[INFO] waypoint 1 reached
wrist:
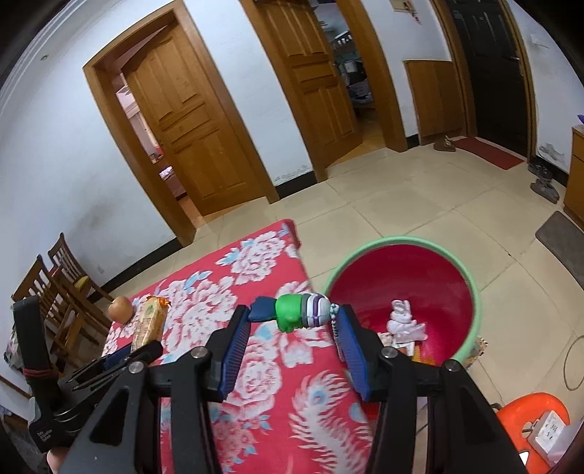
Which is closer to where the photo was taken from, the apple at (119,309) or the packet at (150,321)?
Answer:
the packet
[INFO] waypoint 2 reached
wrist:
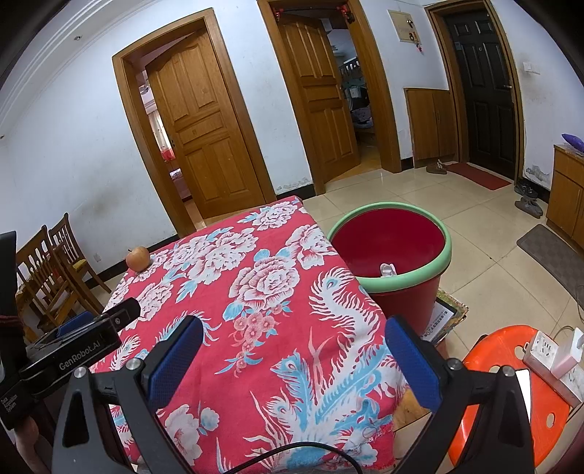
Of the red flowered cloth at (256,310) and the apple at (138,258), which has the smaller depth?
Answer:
the red flowered cloth
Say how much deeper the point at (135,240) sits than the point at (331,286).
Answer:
roughly 1.541 meters
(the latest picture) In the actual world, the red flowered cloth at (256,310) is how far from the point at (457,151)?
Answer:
roughly 2.907 meters
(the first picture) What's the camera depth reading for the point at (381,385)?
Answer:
roughly 0.065 meters
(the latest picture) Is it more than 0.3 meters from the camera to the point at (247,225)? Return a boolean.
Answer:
true
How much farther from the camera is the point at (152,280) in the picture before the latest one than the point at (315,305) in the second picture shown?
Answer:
1.462 meters
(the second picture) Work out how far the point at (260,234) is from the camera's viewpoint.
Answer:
roughly 0.466 meters
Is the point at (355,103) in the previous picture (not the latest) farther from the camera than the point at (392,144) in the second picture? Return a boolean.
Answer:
true
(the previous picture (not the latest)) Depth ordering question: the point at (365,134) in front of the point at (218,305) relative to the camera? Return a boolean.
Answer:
false
